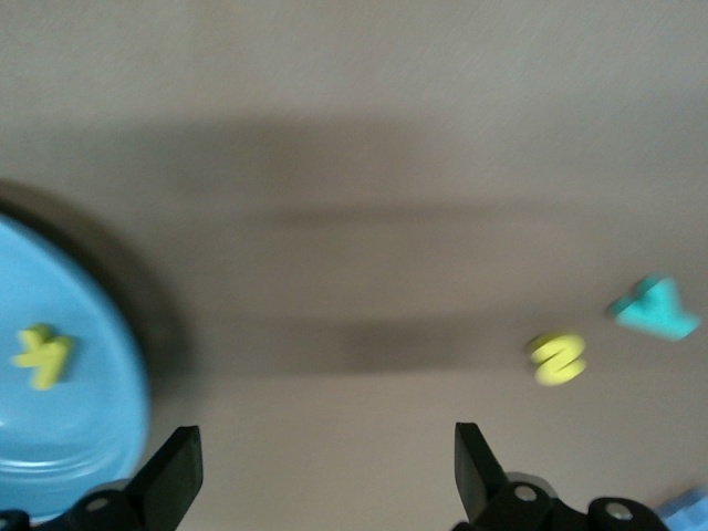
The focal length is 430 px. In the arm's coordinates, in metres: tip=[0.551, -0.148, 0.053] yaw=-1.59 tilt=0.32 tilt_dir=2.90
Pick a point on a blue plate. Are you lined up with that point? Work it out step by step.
Blue plate: at (72, 436)
Spot straight below the gripper: (345, 346)
Error right in the picture ~ -0.159 m
Error up in the picture ~ -0.058 m
Picture right, in the arm's axes = (cos(yaw), sin(yaw)) = (cos(-1.59), sin(-1.59)) = (-0.019, -1.000)
Picture up, in the arm's axes = (-sin(yaw), cos(yaw)) = (1.000, -0.019)
Move = error right * picture right + error up * picture up = -0.159 * (-0.019, -1.000) + (-0.058) * (1.000, -0.019) = (-0.055, 0.160) m
Goal = tip + move = (0.551, -0.148) + (-0.055, 0.160) = (0.496, 0.012) m
Length of the move = sqrt((-0.055)**2 + 0.160**2) = 0.169 m
Lined up (within 0.02 m)? 0.169 >= 0.02, so no
